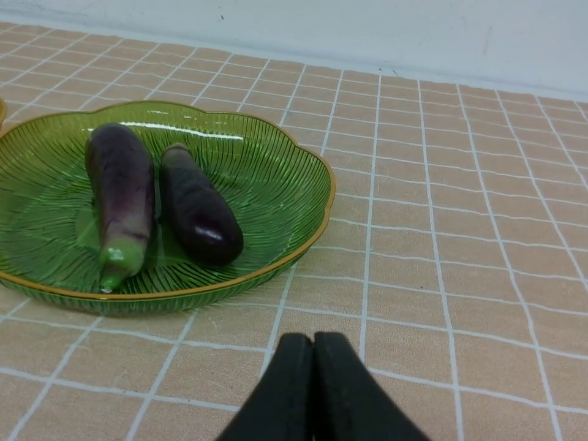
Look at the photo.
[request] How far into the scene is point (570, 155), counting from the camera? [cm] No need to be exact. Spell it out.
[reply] fifty-six centimetres
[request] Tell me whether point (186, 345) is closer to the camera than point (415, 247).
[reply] yes
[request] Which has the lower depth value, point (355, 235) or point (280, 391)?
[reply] point (280, 391)
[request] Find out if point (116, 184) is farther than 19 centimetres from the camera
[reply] yes
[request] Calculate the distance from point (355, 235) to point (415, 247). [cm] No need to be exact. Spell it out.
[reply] four centimetres
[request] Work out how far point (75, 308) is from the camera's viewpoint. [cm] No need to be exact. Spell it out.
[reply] thirty-two centimetres
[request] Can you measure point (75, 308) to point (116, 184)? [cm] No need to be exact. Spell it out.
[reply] nine centimetres
